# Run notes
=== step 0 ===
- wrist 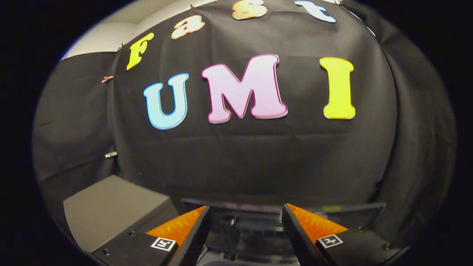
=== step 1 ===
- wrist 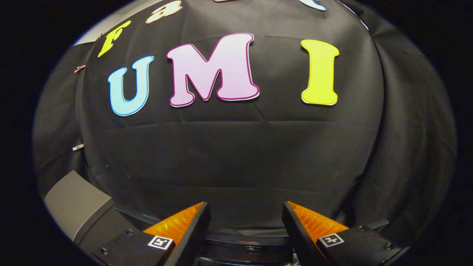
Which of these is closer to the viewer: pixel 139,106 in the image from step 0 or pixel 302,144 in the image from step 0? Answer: Pixel 302,144 in the image from step 0 sits closer.
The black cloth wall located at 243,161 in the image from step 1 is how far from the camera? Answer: Depth: 57.5 cm.
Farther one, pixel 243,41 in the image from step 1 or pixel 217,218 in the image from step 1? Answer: Farther: pixel 217,218 in the image from step 1
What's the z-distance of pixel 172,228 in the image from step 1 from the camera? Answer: Roughly 8.2 cm from the viewpoint.
